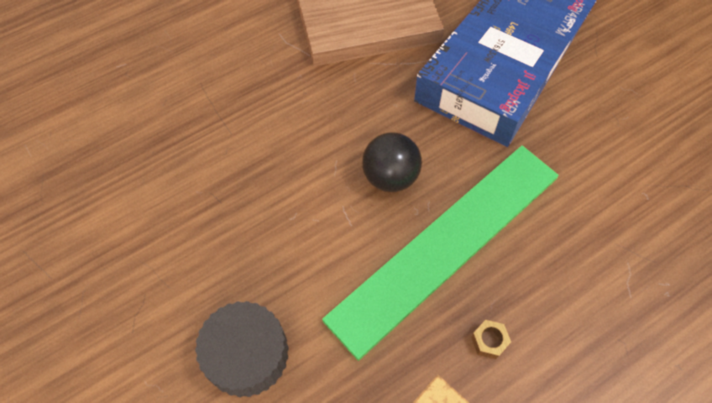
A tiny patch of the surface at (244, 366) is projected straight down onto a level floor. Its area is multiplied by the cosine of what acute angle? 0°
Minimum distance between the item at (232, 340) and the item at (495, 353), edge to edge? 0.111 m
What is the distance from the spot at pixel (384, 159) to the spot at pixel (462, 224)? 0.067 m
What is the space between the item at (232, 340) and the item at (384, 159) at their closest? 0.106 m
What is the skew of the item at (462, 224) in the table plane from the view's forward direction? 49°
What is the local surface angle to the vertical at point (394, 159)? 65°
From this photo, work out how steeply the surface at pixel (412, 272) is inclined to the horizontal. 0°
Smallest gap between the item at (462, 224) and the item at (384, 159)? 0.028 m
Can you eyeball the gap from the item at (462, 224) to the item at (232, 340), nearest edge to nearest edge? 0.024 m
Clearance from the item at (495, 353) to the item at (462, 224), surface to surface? 0.035 m
